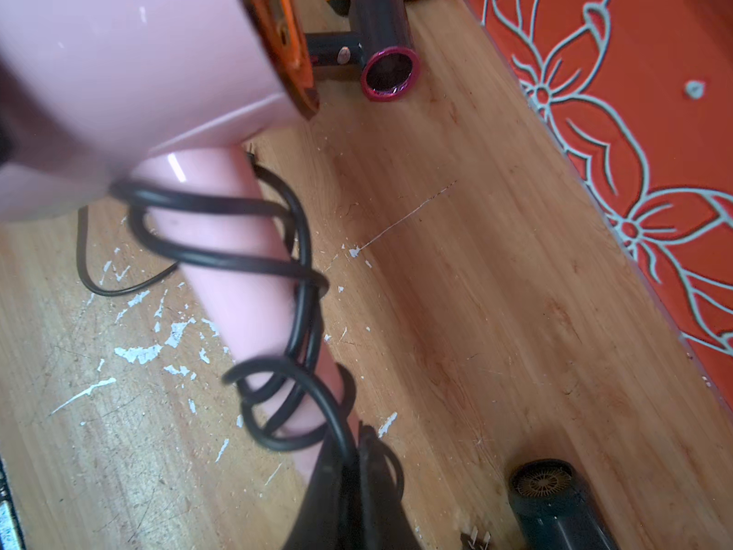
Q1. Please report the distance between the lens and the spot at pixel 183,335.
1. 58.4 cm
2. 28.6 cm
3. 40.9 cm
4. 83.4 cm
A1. 2. 28.6 cm

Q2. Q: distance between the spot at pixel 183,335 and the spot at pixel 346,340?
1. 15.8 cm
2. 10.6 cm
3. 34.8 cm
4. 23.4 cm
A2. 1. 15.8 cm

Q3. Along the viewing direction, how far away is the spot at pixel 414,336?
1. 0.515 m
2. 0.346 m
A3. 2. 0.346 m

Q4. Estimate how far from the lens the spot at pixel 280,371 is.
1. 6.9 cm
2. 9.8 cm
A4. 2. 9.8 cm

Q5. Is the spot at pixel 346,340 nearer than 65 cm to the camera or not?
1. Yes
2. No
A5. 1. Yes

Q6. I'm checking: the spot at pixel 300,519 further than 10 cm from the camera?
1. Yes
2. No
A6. 2. No

